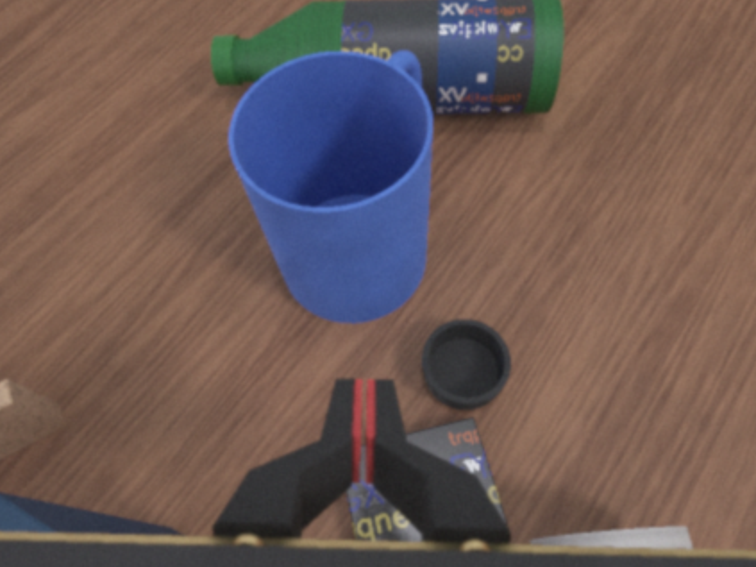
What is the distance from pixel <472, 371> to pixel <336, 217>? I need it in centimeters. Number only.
12

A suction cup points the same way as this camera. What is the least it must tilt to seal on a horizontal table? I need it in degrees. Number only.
26

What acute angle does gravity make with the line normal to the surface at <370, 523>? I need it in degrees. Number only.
0

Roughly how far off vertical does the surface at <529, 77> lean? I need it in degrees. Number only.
23

